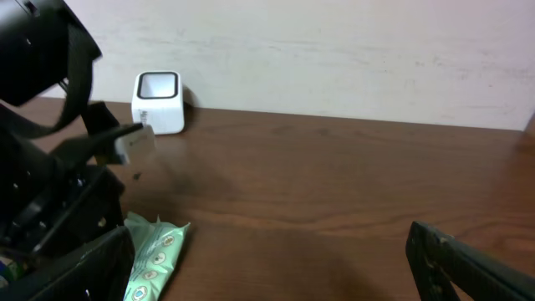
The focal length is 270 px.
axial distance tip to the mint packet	137 mm
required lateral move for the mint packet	left
